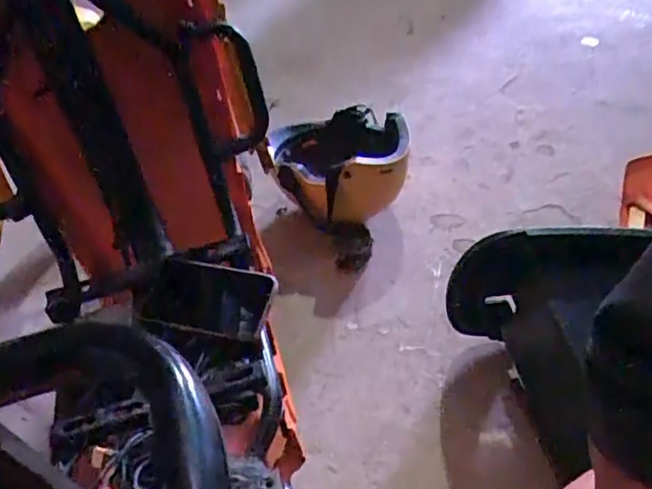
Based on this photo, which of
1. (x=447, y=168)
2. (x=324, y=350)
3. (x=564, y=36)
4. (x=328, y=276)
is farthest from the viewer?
(x=564, y=36)

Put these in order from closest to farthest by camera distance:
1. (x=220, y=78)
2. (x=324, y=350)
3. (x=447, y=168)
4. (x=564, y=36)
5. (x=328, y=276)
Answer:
(x=220, y=78)
(x=324, y=350)
(x=328, y=276)
(x=447, y=168)
(x=564, y=36)

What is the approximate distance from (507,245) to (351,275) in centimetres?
33.4

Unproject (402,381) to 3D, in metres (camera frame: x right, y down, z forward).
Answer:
(0.106, 0.190, 0.847)

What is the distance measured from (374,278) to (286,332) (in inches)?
6.37

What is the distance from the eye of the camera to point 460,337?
2.869 feet

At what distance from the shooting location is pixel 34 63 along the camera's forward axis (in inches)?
25.12

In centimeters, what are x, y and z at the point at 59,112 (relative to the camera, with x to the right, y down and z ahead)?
(-28.6, -14.2, 67.0)

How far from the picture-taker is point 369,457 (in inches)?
30.29

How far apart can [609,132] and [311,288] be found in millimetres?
668

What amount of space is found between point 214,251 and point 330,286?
0.322 metres

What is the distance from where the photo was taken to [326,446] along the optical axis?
30.54 inches

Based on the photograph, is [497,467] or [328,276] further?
[328,276]

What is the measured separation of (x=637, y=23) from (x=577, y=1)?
16.0cm

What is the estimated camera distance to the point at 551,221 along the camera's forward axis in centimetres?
103.1

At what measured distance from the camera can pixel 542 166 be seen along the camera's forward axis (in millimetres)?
1125

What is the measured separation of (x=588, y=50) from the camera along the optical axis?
1.408 metres

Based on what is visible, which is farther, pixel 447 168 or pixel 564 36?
pixel 564 36

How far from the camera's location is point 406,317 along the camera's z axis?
2.970ft

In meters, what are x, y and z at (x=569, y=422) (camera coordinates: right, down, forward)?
(0.311, 0.227, 0.770)

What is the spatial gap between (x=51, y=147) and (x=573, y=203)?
81.9 cm

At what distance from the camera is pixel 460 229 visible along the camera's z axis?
102.7 cm

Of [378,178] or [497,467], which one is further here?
[378,178]
